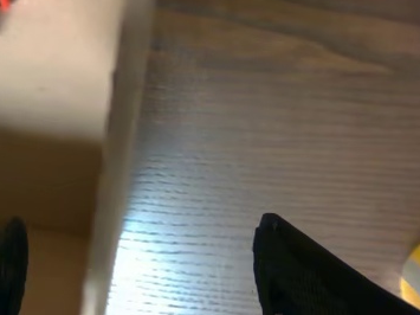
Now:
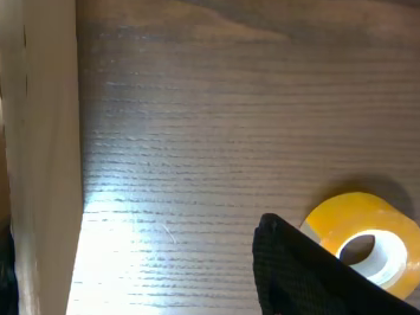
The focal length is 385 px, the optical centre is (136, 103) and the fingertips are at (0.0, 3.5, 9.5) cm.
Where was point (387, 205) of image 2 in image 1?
out of view
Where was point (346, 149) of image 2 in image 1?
out of view
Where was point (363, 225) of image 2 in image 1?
out of view
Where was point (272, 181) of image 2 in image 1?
[374, 214]
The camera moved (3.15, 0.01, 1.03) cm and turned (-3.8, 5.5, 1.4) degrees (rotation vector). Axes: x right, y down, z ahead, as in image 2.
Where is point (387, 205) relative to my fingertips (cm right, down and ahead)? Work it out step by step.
In image 1: out of view, so can't triangulate
Depth by eye ≈ 18.3 cm
Right of the camera ≈ 12.1 cm
Down from the camera ≈ 4.9 cm
From the fingertips = (right, down, depth) - fingertips = (12.1, 4.9, 18.3) - (0.0, 3.5, 9.5) = (12.1, 1.4, 8.8) cm
Would the fingertips close on that exact spot? no
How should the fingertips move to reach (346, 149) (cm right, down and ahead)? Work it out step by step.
In image 1: out of view, so can't triangulate
Depth by eye ≈ 18.6 cm
Right of the camera = (x - centre x) × depth / focal length = (346 - 136) × 18.6 / 385 = 10.1 cm
Down from the camera = (y - centre y) × depth / focal length = (149 - 103) × 18.6 / 385 = 2.2 cm
From the fingertips = (right, down, depth) - fingertips = (10.1, 2.2, 18.6) - (0.0, 3.5, 9.5) = (10.1, -1.3, 9.1) cm
Would the fingertips close on that exact spot? no
